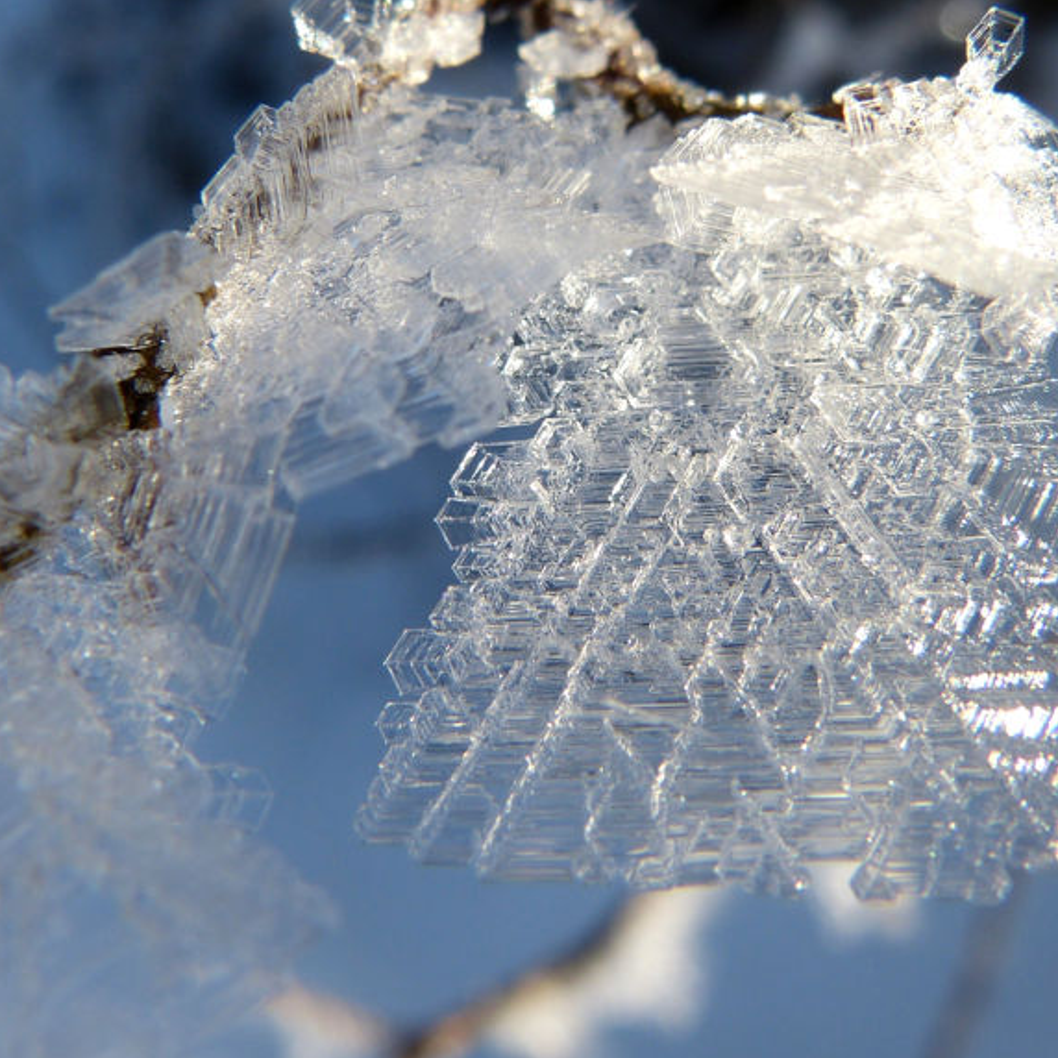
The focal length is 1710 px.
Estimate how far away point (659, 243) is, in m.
0.049
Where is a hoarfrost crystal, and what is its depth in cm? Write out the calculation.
Location: (783, 529)
Endpoints: (590, 870), (1012, 26)
Apparent span = sqrt((1012 - 590)^2 + (870 - 26)^2) = 944 px
Physical span: about 2.7 cm
Depth = focal length * physical span / apparent span = 1710 * 2.7 / 944 = 4.9 cm
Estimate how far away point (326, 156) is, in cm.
4.8
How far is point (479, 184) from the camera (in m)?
0.048
